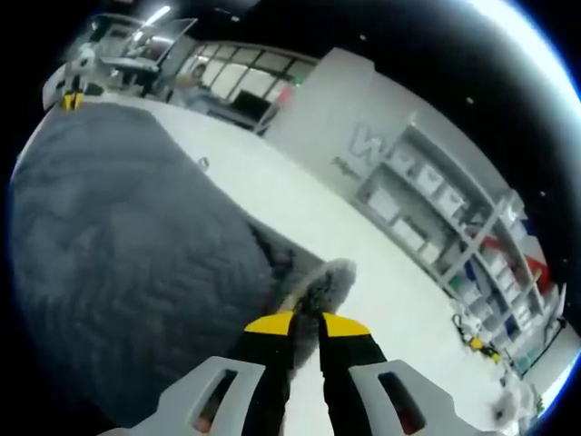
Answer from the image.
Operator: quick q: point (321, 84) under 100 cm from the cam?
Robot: No
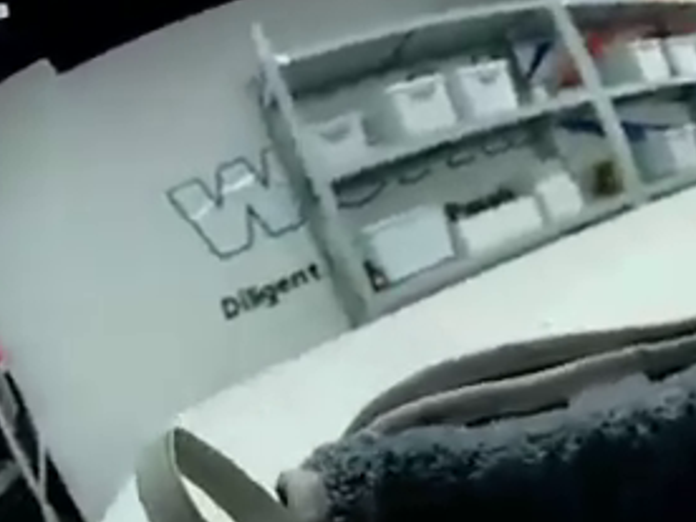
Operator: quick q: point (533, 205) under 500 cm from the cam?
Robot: Yes
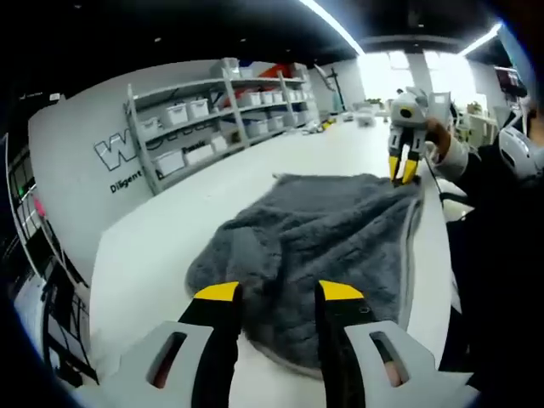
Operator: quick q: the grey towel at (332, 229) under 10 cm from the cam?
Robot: No
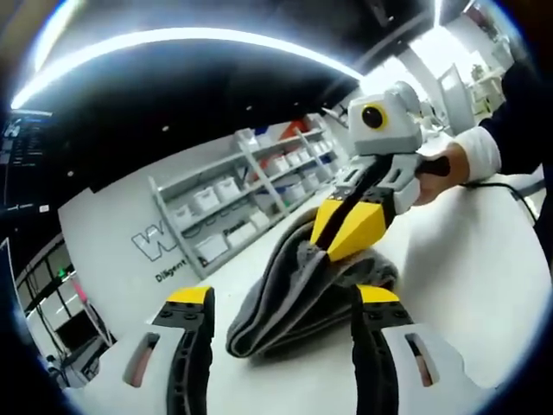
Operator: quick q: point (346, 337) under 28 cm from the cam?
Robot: Yes
